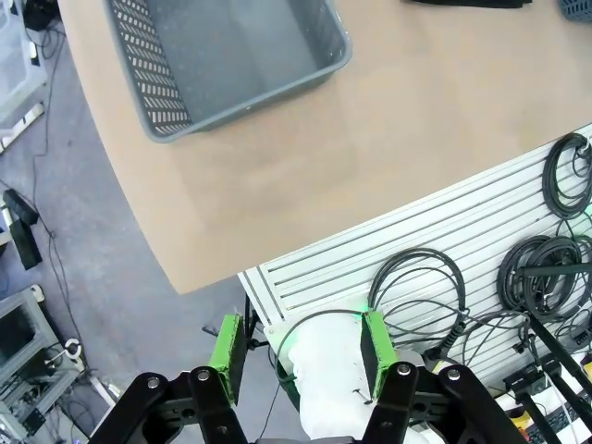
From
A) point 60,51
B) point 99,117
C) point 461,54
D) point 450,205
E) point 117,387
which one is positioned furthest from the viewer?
point 117,387

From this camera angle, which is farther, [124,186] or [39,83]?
[39,83]

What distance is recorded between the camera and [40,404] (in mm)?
1210

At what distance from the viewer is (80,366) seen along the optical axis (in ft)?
5.20

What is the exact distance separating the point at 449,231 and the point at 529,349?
0.39m

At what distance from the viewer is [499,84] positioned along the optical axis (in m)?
0.39

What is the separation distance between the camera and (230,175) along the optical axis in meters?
0.45

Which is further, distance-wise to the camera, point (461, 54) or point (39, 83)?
point (39, 83)

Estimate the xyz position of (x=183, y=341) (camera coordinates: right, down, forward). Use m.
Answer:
(-0.558, 0.598, 1.560)

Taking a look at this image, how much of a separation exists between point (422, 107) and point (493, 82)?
0.12 m

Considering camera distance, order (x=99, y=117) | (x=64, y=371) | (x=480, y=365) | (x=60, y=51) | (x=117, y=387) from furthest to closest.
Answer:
(x=117, y=387)
(x=64, y=371)
(x=60, y=51)
(x=480, y=365)
(x=99, y=117)

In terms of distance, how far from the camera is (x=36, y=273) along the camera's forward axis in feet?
5.01

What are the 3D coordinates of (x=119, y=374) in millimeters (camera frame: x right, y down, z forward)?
(-1028, 889, 1649)

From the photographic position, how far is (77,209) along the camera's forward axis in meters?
1.42

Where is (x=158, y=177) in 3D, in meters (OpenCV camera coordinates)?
(-0.195, -0.067, 0.452)

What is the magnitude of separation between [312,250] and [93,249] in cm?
133.8

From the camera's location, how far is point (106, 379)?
1671mm

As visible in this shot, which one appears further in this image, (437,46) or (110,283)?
(110,283)

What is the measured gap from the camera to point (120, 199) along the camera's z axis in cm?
139.1

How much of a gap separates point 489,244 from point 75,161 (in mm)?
1669

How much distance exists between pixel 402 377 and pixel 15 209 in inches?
79.64

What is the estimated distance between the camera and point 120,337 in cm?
158.2

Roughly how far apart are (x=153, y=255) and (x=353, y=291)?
112.2 cm
